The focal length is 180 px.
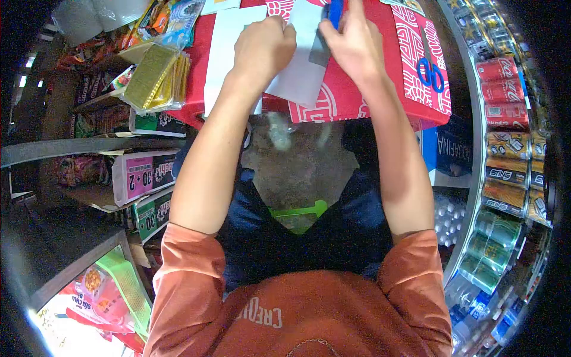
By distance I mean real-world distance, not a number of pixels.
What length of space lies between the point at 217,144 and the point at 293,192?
1.919 ft

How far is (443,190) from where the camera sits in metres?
0.421

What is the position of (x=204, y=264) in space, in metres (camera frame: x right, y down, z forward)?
(-0.087, 0.099, 0.184)

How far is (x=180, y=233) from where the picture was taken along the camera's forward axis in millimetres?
197

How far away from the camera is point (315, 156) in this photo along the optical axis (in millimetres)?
744

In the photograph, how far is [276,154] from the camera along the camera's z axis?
0.748 m

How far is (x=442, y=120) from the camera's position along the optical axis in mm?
262

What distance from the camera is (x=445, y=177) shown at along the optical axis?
0.413 meters

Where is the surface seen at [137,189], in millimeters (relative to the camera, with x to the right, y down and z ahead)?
(-336, 25, 340)

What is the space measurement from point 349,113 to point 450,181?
50.8 centimetres

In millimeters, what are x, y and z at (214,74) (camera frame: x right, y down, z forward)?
(-108, -175, 256)

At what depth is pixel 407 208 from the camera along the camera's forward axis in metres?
0.210

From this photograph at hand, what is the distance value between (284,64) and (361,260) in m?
0.366

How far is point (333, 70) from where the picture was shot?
24.8 cm

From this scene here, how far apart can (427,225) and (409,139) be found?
0.133 m

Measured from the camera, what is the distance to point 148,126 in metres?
0.349
